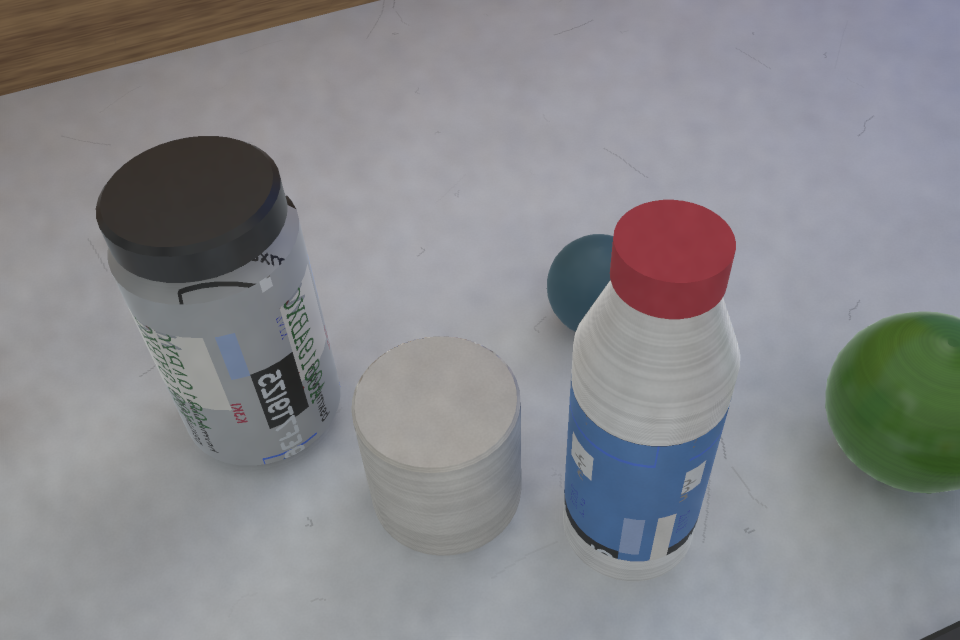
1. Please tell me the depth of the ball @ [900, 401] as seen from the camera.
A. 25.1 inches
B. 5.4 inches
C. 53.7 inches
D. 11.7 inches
D
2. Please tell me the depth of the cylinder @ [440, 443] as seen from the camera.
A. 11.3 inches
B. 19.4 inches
A
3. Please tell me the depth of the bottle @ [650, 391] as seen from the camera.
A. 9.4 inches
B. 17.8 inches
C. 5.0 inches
A
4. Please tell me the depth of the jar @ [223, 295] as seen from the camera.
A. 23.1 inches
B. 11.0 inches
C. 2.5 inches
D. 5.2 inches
B
